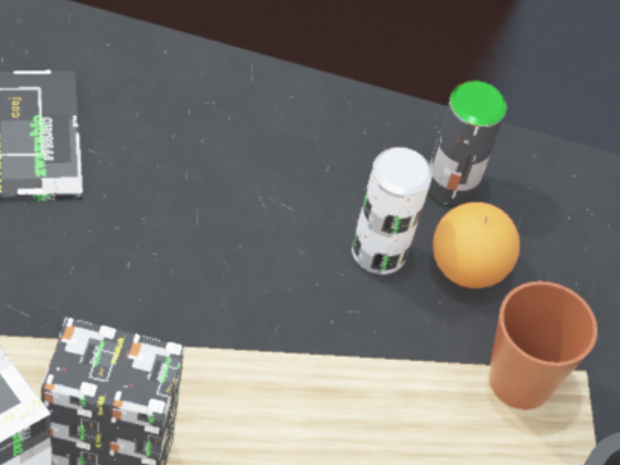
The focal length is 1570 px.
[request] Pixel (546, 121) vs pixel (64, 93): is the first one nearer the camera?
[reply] No.
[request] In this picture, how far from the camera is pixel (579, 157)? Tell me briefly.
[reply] About 5.3 feet from the camera.
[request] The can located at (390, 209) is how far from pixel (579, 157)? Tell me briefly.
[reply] Looks like 1.0 feet.
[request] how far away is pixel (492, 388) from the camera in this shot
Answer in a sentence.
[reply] The camera is 4.7 feet from pixel (492, 388).
